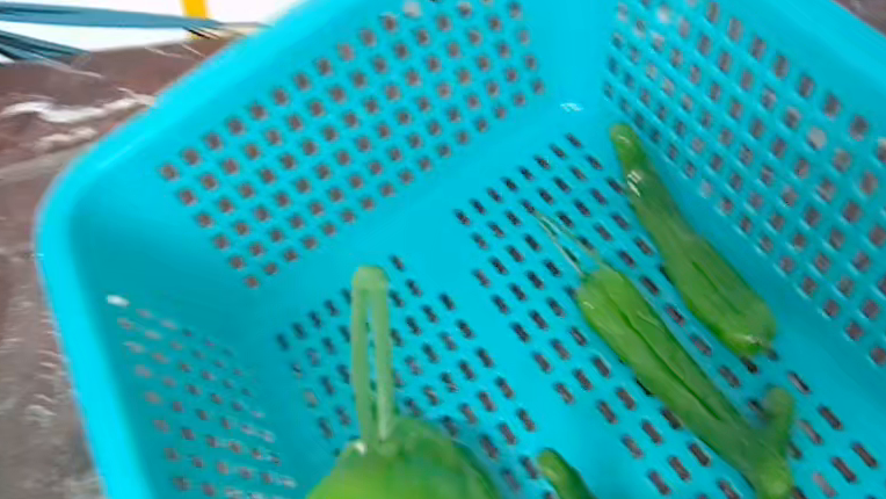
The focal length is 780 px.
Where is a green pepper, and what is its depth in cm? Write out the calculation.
Pixel: (725, 304)
Opposite edges: (620, 166), (761, 351)
Apparent size = sqrt((761 - 620)^2 + (351 - 166)^2) = 233 px
True size ≈ 8.8 cm
Depth = focal length * true size / apparent size = 780 * 8.8 / 233 = 29.5 cm
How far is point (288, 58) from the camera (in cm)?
31.6
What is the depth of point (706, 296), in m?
0.302
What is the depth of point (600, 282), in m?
0.315
